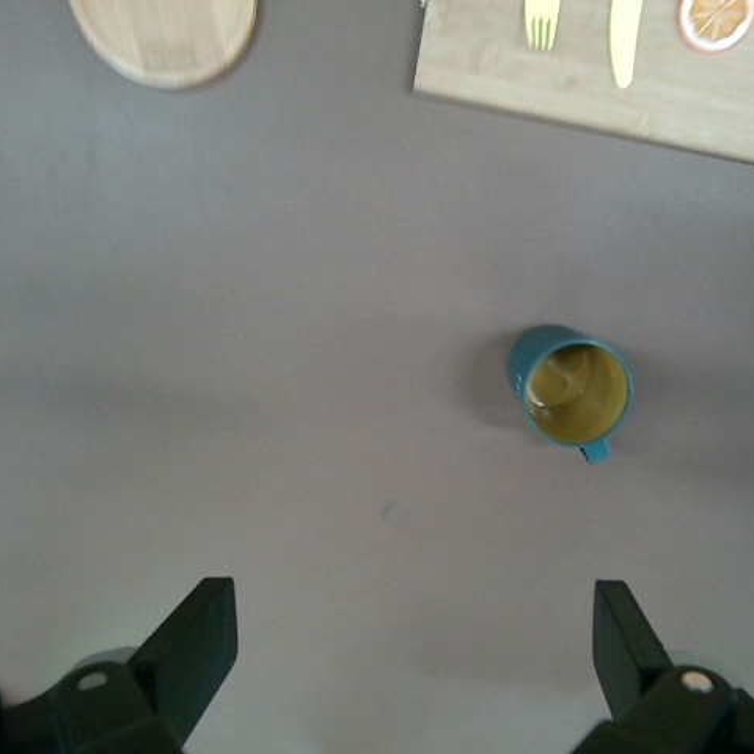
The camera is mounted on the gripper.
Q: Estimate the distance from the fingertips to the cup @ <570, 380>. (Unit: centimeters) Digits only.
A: 39.2
